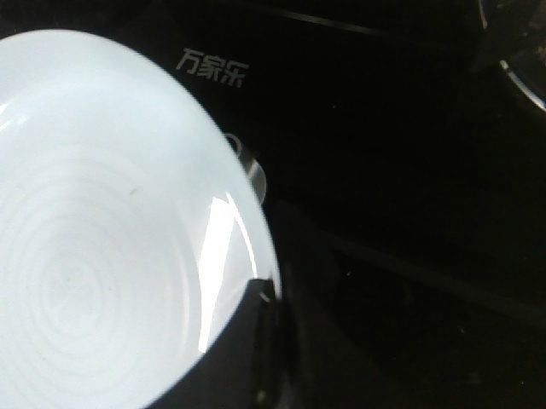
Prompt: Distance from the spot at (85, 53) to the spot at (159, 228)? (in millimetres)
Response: 62 mm.

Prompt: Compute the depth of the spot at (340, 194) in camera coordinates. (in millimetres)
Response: 212 mm.

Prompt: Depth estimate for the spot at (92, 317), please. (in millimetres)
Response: 147 mm.

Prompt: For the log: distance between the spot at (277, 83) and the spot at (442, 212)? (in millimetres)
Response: 111 mm.

